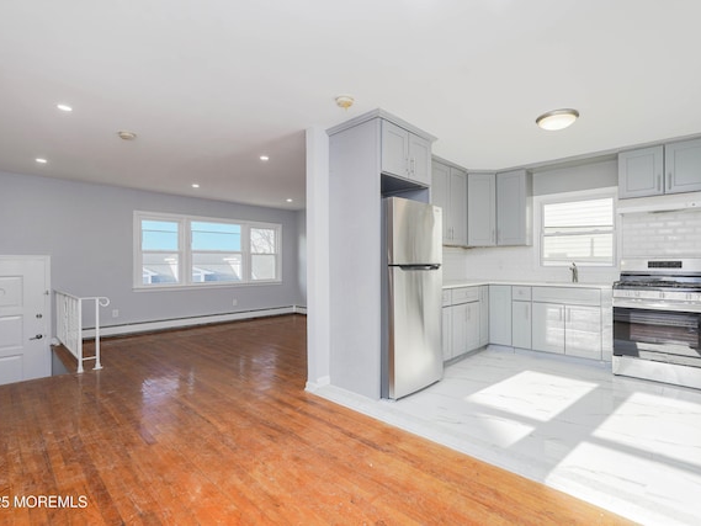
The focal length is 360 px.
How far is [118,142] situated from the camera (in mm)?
3924

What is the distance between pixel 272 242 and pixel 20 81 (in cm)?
615

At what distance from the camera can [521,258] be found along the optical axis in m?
4.98

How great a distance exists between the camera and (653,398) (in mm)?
3015

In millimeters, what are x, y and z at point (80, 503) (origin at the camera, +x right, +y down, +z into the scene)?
(-1378, 1229, 1861)

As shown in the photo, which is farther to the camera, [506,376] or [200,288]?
[200,288]

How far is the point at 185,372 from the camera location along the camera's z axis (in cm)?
409

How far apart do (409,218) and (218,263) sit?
565 centimetres

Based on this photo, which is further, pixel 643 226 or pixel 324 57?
pixel 643 226

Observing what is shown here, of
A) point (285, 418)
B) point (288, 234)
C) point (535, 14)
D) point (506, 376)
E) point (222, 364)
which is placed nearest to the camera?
point (535, 14)

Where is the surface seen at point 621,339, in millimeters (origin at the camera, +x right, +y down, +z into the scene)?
(2769, 778, 3583)

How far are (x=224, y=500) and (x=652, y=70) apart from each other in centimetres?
365

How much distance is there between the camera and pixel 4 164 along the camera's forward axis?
15.9 feet

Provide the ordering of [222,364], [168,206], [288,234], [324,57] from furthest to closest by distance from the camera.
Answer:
1. [288,234]
2. [168,206]
3. [222,364]
4. [324,57]

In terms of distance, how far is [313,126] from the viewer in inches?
131

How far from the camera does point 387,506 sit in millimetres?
1776

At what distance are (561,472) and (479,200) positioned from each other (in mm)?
3651

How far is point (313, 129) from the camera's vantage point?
3342mm

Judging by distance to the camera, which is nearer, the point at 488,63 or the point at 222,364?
the point at 488,63

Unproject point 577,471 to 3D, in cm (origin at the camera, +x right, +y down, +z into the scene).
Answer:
(129, 119, 201)

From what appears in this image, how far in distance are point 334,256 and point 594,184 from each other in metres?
3.45

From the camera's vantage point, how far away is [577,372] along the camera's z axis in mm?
3723

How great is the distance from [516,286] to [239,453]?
3.60 m
